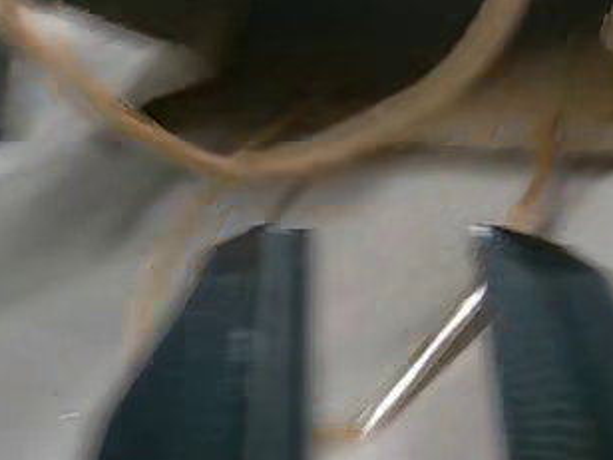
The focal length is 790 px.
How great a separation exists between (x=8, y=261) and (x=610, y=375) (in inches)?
8.63

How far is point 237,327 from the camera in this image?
72 mm

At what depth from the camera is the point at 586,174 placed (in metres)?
0.18

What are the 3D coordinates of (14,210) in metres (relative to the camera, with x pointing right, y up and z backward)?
(-0.100, 0.007, -0.270)

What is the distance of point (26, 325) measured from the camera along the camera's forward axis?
22.8 centimetres

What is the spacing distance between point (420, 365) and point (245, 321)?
0.10 m

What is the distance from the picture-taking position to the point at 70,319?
222 mm

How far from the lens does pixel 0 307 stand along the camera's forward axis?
0.24 metres

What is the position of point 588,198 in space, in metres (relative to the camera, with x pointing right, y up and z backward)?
(0.064, 0.007, -0.179)

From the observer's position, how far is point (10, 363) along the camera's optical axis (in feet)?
0.72

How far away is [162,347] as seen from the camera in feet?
0.23

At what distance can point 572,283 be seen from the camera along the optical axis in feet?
0.26

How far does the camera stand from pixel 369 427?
15.8 cm

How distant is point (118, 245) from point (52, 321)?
2.9cm

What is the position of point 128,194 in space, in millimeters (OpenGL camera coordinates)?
(-57, 12, -252)
